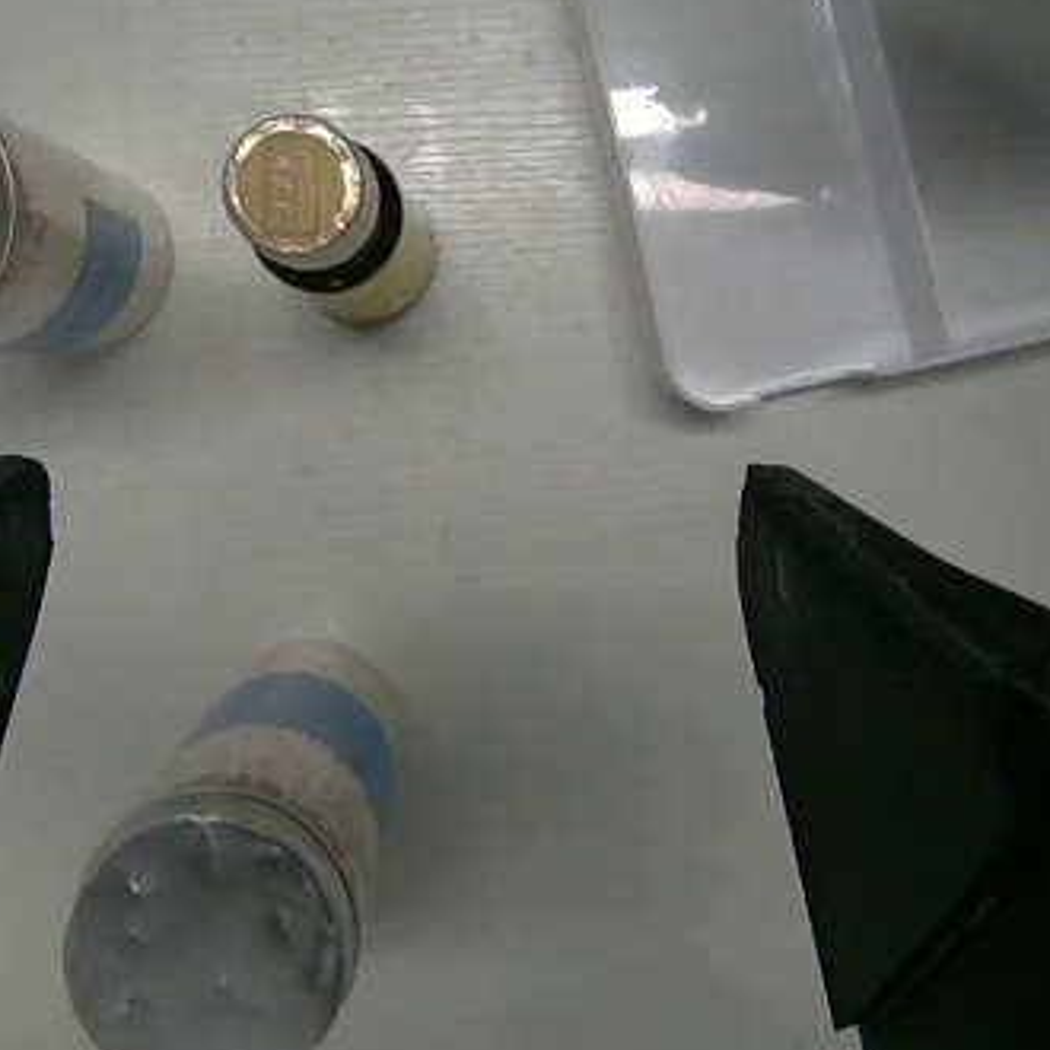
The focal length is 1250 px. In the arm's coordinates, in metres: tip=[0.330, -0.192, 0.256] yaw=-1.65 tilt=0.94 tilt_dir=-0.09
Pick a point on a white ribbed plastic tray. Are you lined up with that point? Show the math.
White ribbed plastic tray: at (905, 154)
Spot straight below the gripper: (416, 447)
Offset right in the image ≈ 0.149 m
Offset up in the image ≈ 0.090 m
Image right, in the arm's axes = (cos(yaw), sin(yaw)) = (cos(-1.65), sin(-1.65)) = (-0.079, -0.997)
Image up, in the arm's axes = (-sin(yaw), cos(yaw)) = (0.997, -0.079)
Move = offset right · image right + offset up · image up = 0.149 · (-0.079, -0.997) + 0.090 · (0.997, -0.079) = (0.078, -0.156) m
Target = tip + move = (0.330, -0.192) + (0.078, -0.156) = (0.408, -0.348) m
Length of the move = √(0.078² + (-0.156)²) = 0.174 m
Lined up (within 0.02 m)? 0.174 ≥ 0.02, so no
